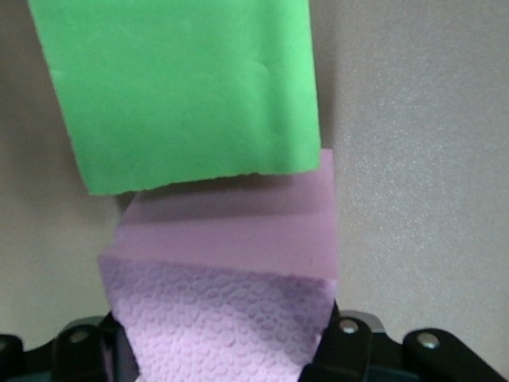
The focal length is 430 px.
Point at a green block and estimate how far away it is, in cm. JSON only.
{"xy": [175, 30], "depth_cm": 9.5}
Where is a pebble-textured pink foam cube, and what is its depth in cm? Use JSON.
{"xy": [218, 268], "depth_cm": 10.7}
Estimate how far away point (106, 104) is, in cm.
9.9
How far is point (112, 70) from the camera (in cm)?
9.7
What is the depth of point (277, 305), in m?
0.110
